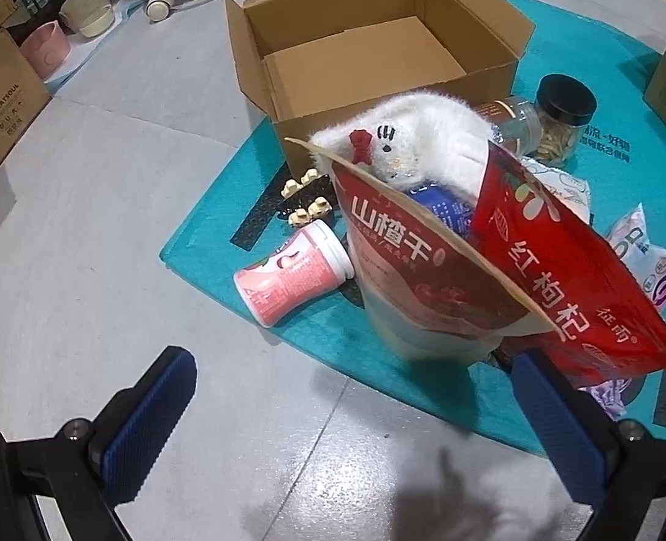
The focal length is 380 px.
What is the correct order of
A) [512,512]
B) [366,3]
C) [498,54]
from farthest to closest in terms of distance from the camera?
[366,3] → [498,54] → [512,512]

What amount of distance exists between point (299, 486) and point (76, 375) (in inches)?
8.87

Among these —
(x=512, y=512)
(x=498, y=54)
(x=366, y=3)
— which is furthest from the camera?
(x=366, y=3)

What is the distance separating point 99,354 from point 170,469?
0.397ft

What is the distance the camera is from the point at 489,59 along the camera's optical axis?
28.8cm

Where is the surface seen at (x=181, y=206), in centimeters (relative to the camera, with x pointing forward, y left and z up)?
(33.4, 14.3, 5.7)

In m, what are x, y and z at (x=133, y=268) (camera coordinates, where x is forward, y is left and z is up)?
(0.314, 0.182, -0.002)

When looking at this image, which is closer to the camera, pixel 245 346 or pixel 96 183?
pixel 245 346

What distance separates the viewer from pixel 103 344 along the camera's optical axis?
0.293 m

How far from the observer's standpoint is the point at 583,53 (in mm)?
332

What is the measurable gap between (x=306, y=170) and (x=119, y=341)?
0.218 meters

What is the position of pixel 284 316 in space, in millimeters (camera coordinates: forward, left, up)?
(274, 35, -34)

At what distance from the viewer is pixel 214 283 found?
0.961ft

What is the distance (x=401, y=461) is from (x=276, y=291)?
142 mm

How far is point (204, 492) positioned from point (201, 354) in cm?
10.8

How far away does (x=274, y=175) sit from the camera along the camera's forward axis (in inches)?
12.56

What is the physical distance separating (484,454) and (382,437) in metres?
0.070

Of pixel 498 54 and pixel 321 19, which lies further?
pixel 321 19

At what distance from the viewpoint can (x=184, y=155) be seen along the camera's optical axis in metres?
0.361

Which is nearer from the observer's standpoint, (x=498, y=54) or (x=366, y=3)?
(x=498, y=54)

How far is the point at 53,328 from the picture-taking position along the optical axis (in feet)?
1.004

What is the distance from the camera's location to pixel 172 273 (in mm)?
306

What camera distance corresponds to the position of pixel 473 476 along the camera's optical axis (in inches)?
8.55
